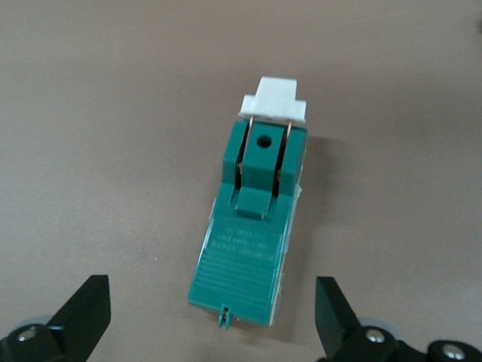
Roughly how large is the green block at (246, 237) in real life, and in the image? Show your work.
Actual size ≈ 14.2 cm
Edges: (226, 327), (282, 79)
Size in the image = √((282 − 226)² + (327 − 79)²) = 254 px
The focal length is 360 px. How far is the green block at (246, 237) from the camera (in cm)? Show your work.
Depth = focal length × actual size ÷ size in the image = 360 × 14.2 ÷ 254 = 20.1 cm
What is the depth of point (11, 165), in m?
0.268
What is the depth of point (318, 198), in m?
0.229
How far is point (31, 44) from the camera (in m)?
0.328
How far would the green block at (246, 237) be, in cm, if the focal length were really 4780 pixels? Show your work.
Depth = focal length × actual size ÷ size in the image = 4780 × 14.2 ÷ 254 = 267.2 cm
